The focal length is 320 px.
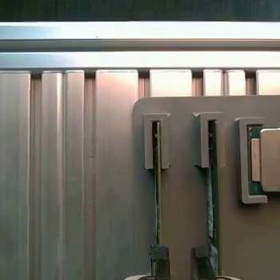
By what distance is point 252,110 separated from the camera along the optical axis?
0.223m

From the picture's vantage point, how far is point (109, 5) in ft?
3.595

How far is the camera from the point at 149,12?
1.091 m

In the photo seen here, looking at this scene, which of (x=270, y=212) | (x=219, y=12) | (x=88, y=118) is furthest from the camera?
(x=219, y=12)

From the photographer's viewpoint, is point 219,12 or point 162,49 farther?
point 219,12

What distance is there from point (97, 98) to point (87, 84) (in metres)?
0.015

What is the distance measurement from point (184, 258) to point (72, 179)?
0.098 meters

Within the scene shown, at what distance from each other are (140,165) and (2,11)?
109.1cm

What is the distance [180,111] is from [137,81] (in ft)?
0.134

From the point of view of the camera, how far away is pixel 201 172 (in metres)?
0.223

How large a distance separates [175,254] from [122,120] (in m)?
0.102

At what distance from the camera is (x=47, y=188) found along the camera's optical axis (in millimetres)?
240

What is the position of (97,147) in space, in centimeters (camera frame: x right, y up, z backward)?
(-3.1, -0.6, -23.7)

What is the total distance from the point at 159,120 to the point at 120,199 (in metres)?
0.068

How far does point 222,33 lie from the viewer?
0.234m

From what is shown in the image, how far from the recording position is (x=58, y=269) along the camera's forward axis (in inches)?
9.31

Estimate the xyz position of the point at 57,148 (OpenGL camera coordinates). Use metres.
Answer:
(-0.061, -0.006, -0.240)

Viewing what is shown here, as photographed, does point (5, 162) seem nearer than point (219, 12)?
Yes

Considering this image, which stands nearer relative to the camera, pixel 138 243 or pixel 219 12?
pixel 138 243

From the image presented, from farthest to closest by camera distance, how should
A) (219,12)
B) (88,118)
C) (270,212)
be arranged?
(219,12) > (88,118) > (270,212)

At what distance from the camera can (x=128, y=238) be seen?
23.1cm

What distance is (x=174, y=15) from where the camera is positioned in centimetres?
108.8

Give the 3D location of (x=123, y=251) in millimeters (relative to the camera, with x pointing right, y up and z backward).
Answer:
(-12, -80, -231)
